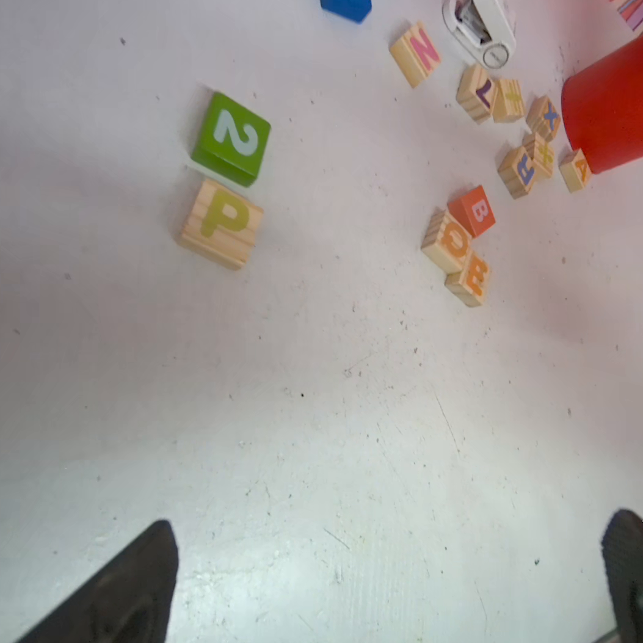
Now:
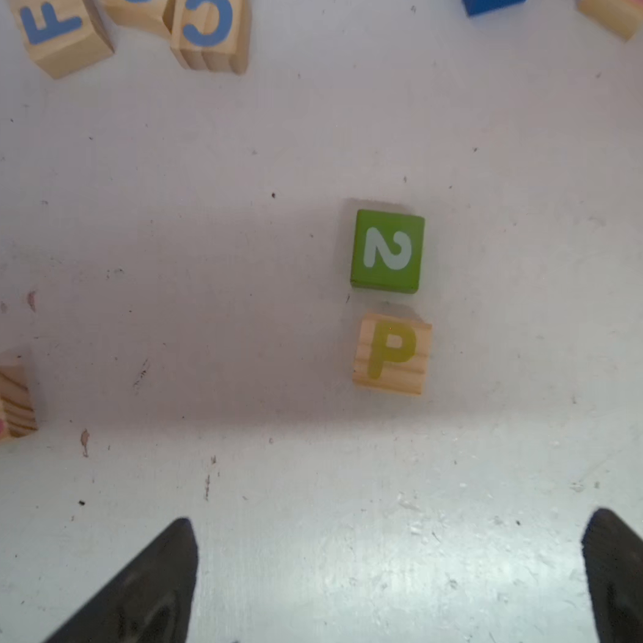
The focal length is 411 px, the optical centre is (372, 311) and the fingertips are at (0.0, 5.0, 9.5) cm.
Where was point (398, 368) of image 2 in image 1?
[229, 234]
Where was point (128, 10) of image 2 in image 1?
out of view
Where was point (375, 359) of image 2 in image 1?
[210, 221]
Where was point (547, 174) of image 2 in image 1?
[357, 145]
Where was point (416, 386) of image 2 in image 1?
[243, 255]
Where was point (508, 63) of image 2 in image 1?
[342, 57]
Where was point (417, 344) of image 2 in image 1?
[249, 220]
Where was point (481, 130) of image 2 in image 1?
[316, 92]
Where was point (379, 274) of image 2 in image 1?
[226, 152]
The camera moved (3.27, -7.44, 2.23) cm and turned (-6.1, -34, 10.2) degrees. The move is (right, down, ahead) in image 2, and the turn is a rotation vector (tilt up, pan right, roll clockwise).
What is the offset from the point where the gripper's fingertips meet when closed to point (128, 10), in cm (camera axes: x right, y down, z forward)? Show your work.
In image 1: out of view, so can't triangulate
Depth by eye ~ 18.1 cm
Right of the camera ~ -10.8 cm
Down from the camera ~ -12.5 cm
Offset = (right, down, depth) - fingertips = (-10.8, -12.5, 18.1) - (0.0, 5.0, 9.5) = (-10.8, -17.5, 8.6) cm
Would the fingertips close on that exact spot? no
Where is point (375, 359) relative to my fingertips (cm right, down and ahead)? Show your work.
In image 1: (210, 221)
Lens distortion: small
Corrected for the turn = (210, 221) rotated by (6.1, 34, -10.2) degrees = (444, 187)
Parallax in y = 187 - 359 = -172 px
Pixels from centre = 187 - 311 = -124 px
Depth = (focal length * move down - pixels from centre * move ahead) / parallax = (411 * (-7.44) - (-124) * 2.23) / (-172) = (-3057.84 - (-276.52)) / (-172) = -2781.32 / (-172) = 16.2 cm
Right of the camera = (x - centre x) * depth / focal length = (375 - 372) * 16.2 / 411 = 0.1 cm
Down from the camera = (y - centre y) * depth / focal length = (359 - 311) * 16.2 / 411 = 1.9 cm
Offset = (right, down, depth) - fingertips = (0.1, 1.9, 16.2) - (0.0, 5.0, 9.5) = (0.1, -3.1, 6.7) cm
Would the fingertips close on that exact spot? no
